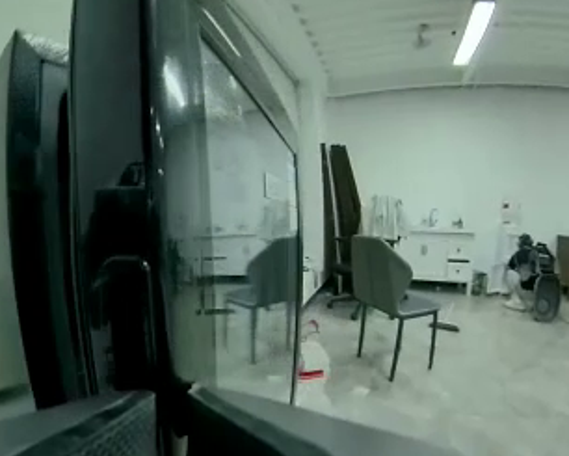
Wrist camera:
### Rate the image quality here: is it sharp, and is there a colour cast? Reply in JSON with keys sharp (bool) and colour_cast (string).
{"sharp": false, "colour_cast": "greenish"}

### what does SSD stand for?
Solid-state drive

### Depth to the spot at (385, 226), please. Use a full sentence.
The z-distance from the camera to the spot at (385, 226) is 3.05 meters.

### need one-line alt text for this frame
A grey chair in a white room, seen beside a shiny dark-framed panel that reflects it.

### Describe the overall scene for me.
A wide-angle view of a bright room with white walls and a pale, glossy floor. A dark-framed glossy panel fills much of the left side and reflects the room, with a grey chair standing to the right of it. Along the back are white cabinets with a faucet, and someone in dark clothing is crouched at the far right.

